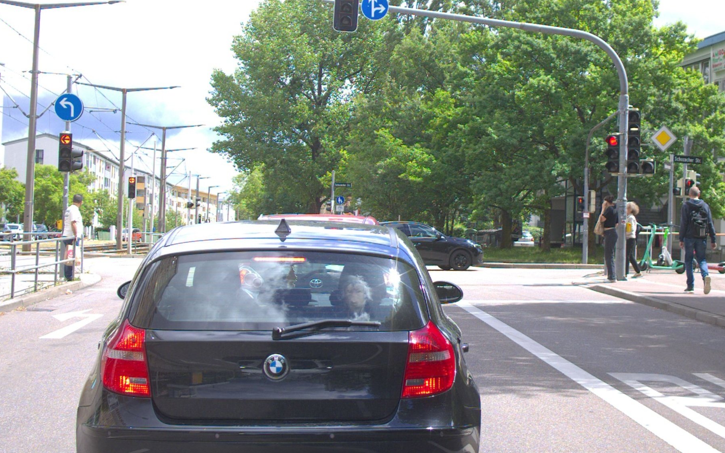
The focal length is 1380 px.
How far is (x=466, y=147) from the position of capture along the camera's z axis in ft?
209

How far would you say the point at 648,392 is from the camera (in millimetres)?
11681

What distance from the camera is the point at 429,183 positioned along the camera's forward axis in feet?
219

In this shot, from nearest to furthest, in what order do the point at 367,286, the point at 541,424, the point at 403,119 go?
1. the point at 367,286
2. the point at 541,424
3. the point at 403,119

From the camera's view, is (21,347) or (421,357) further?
(21,347)

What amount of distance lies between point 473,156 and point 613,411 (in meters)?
52.5

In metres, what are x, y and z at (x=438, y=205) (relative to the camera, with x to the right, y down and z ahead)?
(3.80, -1.06, 68.74)

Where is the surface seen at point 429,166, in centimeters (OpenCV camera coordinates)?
(313, -276, 6384)

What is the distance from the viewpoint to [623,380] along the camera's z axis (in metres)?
12.6

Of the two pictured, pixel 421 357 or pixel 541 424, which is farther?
pixel 541 424

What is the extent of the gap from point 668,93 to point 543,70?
9.24 meters

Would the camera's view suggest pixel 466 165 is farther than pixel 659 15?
Yes

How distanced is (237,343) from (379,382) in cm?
57

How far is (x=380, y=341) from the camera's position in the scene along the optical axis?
5433mm

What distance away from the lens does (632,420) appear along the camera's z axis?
10033 mm

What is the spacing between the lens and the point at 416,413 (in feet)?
17.3

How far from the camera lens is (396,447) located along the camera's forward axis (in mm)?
5344

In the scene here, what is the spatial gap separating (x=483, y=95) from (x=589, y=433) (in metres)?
51.1

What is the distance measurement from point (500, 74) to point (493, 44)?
143cm

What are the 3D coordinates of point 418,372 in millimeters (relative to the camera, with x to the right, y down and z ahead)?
(221, 567, 5397)

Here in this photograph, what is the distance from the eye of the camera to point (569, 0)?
6432cm

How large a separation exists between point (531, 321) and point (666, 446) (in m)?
10.3

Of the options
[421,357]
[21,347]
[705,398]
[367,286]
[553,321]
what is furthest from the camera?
[553,321]
